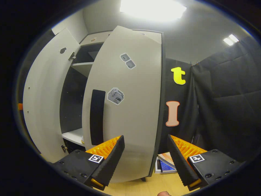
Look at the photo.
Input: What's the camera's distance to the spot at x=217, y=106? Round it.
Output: 46 cm
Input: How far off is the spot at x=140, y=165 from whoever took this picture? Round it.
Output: 27 cm
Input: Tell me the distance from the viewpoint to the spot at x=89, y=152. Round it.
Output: 8 cm
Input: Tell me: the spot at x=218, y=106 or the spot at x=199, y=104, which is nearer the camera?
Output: The spot at x=218, y=106
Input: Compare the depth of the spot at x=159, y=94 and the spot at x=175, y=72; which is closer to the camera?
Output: The spot at x=159, y=94
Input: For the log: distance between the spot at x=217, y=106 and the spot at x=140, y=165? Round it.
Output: 78 cm
